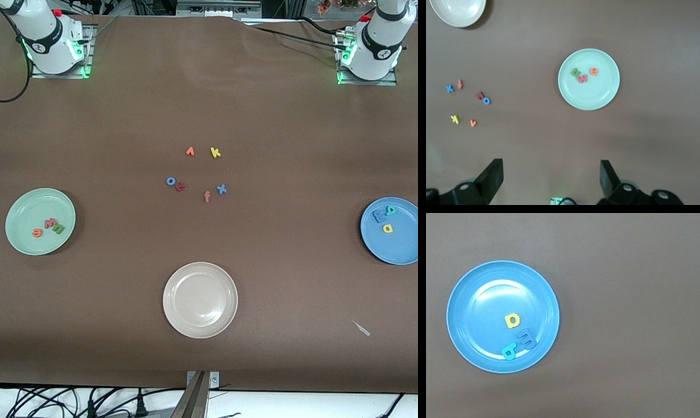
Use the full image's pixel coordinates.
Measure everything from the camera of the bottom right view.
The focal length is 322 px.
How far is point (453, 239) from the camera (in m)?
0.560
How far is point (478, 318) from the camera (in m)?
0.575
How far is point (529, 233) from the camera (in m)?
0.562
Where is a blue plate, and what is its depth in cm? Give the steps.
Location: (483, 310)
Edge pixels: (446, 317), (560, 317)
Apparent span = 560 - 446 = 114 px
Physical span ≈ 19.9 cm
Depth = focal length × physical span / apparent span = 322 × 19.9 / 114 = 56.2 cm
